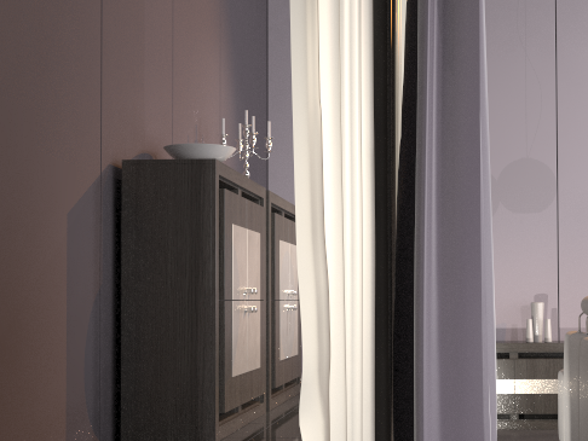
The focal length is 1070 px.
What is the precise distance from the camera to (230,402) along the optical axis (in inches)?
168

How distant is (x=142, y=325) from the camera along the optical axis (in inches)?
162

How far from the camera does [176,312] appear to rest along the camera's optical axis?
4107 mm

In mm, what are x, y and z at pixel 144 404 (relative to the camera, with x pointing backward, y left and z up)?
(-4095, 559, -695)

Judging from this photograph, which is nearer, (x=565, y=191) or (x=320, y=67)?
(x=320, y=67)

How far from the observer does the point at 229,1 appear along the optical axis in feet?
20.9

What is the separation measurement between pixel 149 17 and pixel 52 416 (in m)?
1.92

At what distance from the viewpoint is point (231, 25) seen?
21.0 ft

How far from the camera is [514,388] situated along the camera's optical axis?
22.1ft

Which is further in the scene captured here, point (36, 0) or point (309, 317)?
point (36, 0)

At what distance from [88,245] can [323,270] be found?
9.26ft

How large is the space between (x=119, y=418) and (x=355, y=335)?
3.00 metres

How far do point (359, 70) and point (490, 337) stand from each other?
578mm

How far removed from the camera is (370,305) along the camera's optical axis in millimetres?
1587

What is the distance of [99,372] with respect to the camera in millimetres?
4005

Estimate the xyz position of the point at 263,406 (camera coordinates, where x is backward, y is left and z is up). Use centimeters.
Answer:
(-503, 14, -87)

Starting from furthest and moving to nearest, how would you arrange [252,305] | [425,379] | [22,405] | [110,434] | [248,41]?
[248,41] > [252,305] > [110,434] > [22,405] > [425,379]

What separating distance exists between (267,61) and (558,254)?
242 centimetres

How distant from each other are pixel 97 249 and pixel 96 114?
0.49 metres

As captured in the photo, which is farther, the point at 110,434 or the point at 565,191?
the point at 565,191

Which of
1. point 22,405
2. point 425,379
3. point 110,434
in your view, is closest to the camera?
point 425,379

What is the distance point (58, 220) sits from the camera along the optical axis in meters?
3.63

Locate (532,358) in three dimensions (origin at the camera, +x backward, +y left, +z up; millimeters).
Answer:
(-6801, -1545, -893)
